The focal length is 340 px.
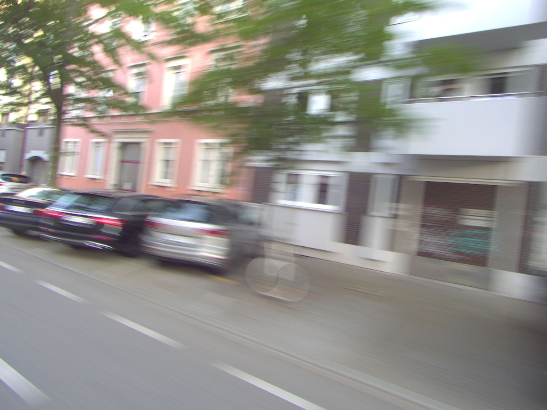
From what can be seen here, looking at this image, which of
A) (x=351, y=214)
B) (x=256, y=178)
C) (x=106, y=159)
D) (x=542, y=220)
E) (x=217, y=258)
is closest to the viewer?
(x=217, y=258)

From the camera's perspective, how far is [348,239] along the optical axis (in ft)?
34.4

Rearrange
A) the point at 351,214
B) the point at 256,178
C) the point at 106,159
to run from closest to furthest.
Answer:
the point at 351,214
the point at 256,178
the point at 106,159

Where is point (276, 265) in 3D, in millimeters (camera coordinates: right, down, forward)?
(58, 1118, 6400)

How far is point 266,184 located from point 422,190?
539 centimetres

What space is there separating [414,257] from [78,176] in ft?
60.8

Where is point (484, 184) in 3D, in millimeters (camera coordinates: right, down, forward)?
(5551, -525, 8632)

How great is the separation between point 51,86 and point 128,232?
6783 mm

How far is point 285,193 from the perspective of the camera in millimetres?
6426

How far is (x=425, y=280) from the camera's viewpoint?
9.14 meters

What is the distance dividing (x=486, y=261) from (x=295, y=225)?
5.69 meters

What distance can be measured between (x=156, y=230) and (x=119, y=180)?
12890 mm

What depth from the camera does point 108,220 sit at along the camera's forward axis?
7.17 meters

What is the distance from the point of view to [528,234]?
7953 mm

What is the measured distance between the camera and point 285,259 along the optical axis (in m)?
6.49

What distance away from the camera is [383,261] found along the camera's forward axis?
32.1 feet

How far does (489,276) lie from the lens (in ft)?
27.6

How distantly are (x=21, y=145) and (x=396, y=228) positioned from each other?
2736 centimetres

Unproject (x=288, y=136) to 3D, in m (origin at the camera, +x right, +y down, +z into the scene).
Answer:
(0.31, -1.36, 7.04)

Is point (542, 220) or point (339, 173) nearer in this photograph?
point (542, 220)

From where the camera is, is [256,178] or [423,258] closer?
[423,258]

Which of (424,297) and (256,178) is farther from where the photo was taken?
(256,178)

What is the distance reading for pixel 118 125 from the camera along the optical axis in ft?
58.8
